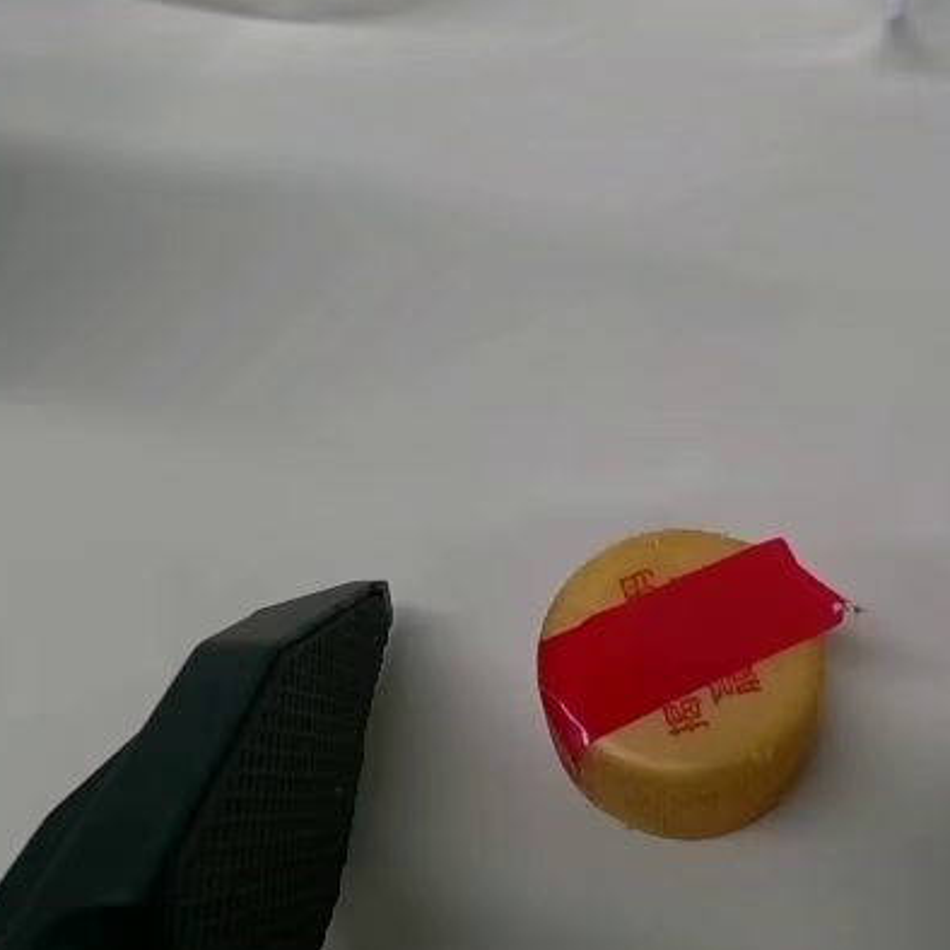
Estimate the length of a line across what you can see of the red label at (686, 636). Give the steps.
True size ~ 2.8 cm
Edge pixels: (550, 728), (797, 563)
Apparent size = sqrt((797 - 550)**2 + (728 - 563)**2) = 297 px
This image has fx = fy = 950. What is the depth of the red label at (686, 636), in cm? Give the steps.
Distance from the camera = focal length * true size / apparent size = 950 * 2.8 / 297 = 9.0 cm
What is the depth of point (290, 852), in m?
0.07
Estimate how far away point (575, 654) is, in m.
0.09
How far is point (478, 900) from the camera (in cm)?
9.1
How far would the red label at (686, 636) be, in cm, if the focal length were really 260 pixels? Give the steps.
Distance from the camera = focal length * true size / apparent size = 260 * 2.8 / 297 = 2.5 cm
